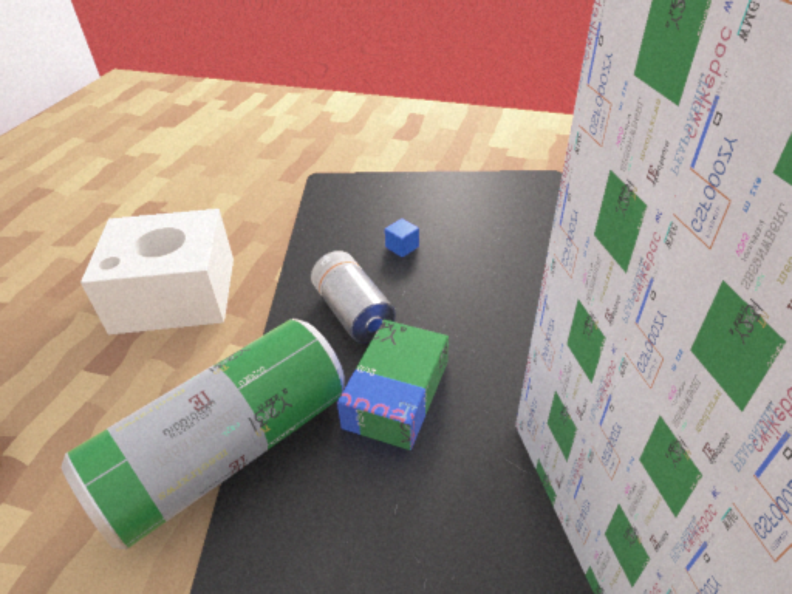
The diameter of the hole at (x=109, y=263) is 1.4 cm.
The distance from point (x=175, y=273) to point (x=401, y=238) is 15.9 cm.
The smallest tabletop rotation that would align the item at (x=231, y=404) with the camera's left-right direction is 42 degrees.
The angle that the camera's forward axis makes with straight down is 48 degrees.
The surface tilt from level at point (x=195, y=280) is 90 degrees.
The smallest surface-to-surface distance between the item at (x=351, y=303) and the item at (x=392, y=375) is 0.6 cm.
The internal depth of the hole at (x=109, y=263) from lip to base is 0.7 cm.
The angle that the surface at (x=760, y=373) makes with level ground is 90 degrees.
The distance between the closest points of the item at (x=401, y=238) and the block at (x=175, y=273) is 11.9 cm.
